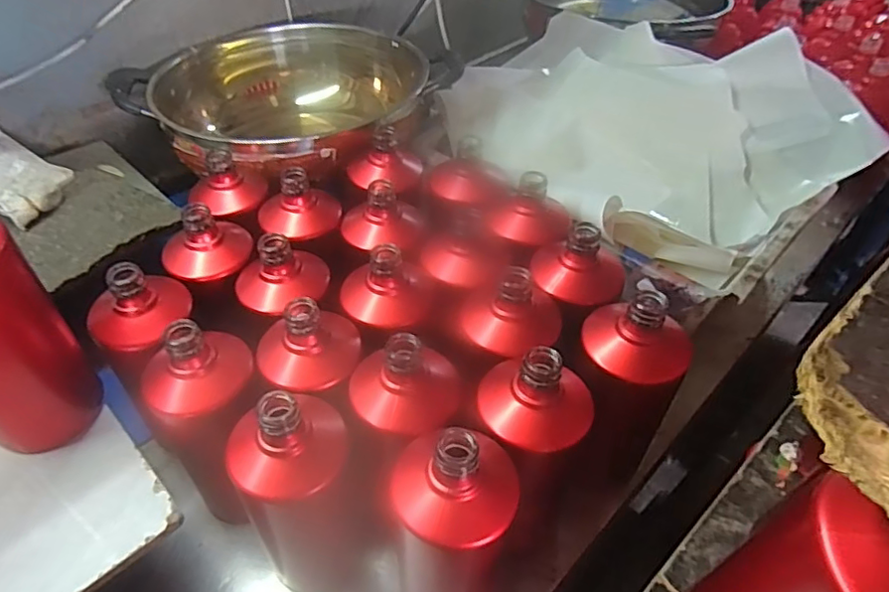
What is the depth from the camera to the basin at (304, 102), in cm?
73.4
